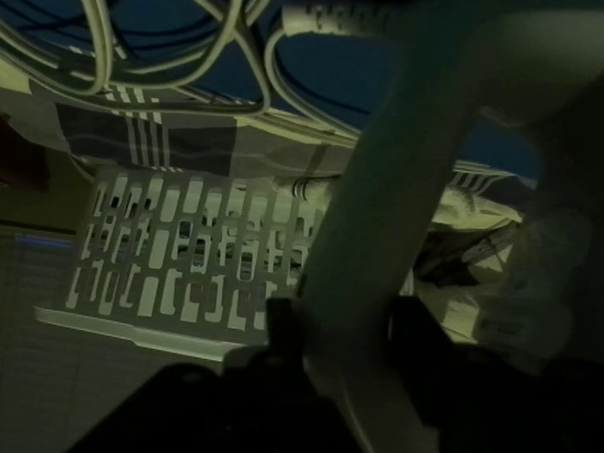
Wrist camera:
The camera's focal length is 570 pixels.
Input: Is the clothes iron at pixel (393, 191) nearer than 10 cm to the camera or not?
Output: No.
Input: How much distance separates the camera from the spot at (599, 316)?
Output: About 16.6 cm.
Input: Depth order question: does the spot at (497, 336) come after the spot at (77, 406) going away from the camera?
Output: No.
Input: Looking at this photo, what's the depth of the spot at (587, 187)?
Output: About 18.6 cm.
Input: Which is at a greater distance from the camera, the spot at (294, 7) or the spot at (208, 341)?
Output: The spot at (208, 341).
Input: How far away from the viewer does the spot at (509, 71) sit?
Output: About 17.9 cm.
